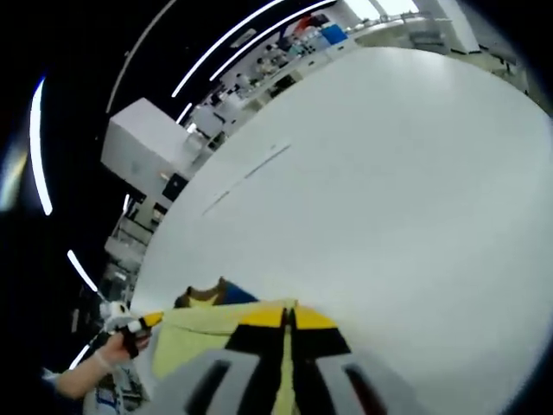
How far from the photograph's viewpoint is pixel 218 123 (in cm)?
203.5

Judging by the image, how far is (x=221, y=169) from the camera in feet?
1.898

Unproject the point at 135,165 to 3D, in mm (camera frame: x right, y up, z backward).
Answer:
(-2502, 940, -2147)

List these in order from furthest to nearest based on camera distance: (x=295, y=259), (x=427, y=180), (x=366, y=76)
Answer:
(x=366, y=76)
(x=295, y=259)
(x=427, y=180)

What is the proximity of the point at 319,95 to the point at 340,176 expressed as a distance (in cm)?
33.5

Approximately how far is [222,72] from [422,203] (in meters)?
7.208

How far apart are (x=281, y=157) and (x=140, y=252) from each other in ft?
20.099

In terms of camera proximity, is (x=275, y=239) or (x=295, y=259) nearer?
(x=295, y=259)

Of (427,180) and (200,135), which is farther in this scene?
(200,135)

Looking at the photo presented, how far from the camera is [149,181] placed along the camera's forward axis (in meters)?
2.413

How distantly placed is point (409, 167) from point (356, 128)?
0.370ft

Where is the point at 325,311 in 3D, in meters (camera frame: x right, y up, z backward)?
(0.031, -0.069, -0.124)

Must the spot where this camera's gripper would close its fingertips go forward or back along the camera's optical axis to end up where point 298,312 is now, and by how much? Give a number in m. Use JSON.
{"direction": "back", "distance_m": 0.025}

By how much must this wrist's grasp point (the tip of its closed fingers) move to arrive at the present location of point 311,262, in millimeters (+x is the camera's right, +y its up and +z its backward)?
(12, 19, -30)

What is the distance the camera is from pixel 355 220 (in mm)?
149

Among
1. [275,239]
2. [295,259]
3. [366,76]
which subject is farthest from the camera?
[366,76]

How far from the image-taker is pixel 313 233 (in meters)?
0.174

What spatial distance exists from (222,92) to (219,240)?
7052mm

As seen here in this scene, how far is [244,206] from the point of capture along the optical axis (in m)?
0.305

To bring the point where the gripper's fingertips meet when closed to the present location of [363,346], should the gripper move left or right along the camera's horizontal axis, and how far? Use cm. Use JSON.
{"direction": "right", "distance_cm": 4.0}

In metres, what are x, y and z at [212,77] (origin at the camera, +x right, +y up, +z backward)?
(-2.613, 5.232, -4.620)

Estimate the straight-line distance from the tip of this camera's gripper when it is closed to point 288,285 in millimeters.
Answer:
34

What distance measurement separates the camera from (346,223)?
0.153 meters

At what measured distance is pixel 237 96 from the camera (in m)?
2.031

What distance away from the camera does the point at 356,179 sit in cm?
17.0

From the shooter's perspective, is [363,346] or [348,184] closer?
[363,346]

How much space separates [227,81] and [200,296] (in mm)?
7146
